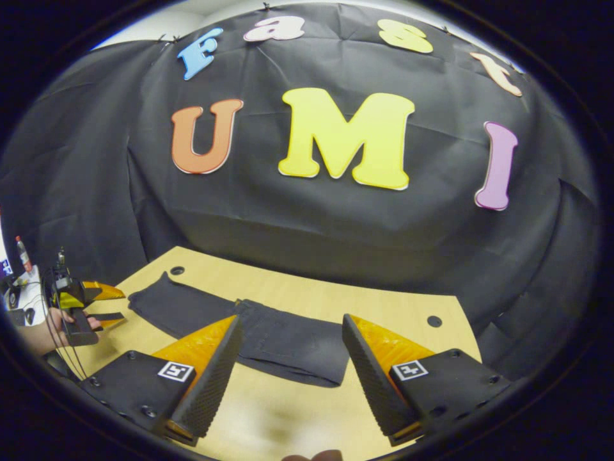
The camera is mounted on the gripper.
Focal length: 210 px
From the viewpoint of this photo, the point at (270, 300) is 0.532 meters away.
From the viewpoint of this photo, the point at (171, 178) is 0.605 meters away.
From the viewpoint of this photo, the point at (467, 233) is 0.493 meters away.
